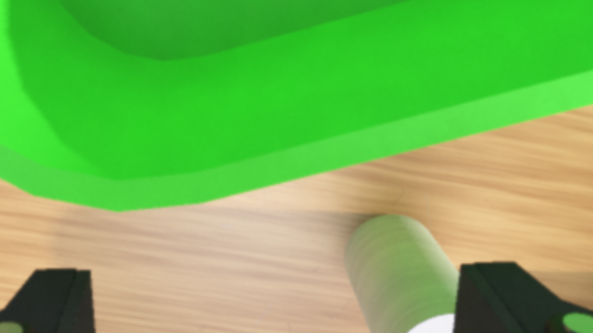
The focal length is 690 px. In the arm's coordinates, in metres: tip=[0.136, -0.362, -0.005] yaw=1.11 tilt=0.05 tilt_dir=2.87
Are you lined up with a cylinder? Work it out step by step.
Cylinder: pixel (406, 308)
Where the gripper would land: (248, 171)
Offset right in the image ≈ 0.030 m
Offset up in the image ≈ -0.015 m
Image right, in the arm's axes = (cos(yaw), sin(yaw)) = (cos(1.11), sin(1.11)) = (0.445, 0.896)
Image up, in the arm's axes = (-sin(yaw), cos(yaw)) = (-0.896, 0.445)
Move = offset right * image right + offset up * image up = 0.030 * (0.445, 0.896) + (-0.015) * (-0.896, 0.445) = (0.027, 0.020) m
New position = tip + move = (0.136, -0.362) + (0.027, 0.020) = (0.163, -0.342) m
Distance to move = sqrt(0.027^2 + 0.020^2) = 0.034 m
Lined up (within 0.02 m)? 0.034 >= 0.02, so no
